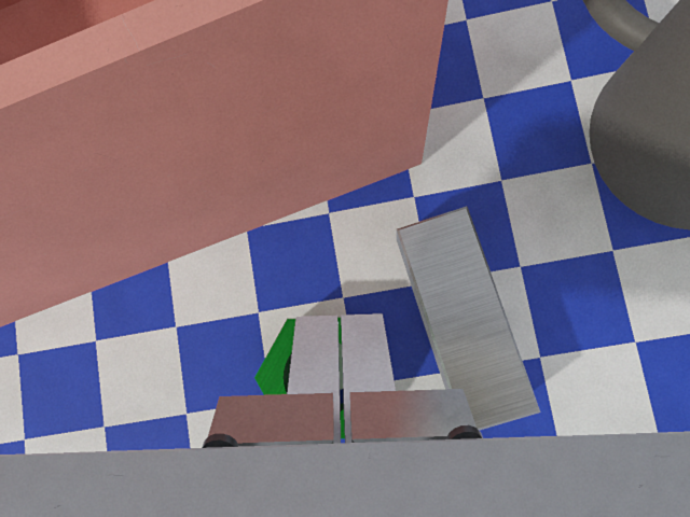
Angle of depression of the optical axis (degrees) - 81 deg
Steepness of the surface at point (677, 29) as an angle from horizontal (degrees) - 90 deg
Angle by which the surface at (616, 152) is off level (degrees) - 90 deg
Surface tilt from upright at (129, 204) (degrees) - 0 deg
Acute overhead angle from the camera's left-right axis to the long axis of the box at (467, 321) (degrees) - 73 deg
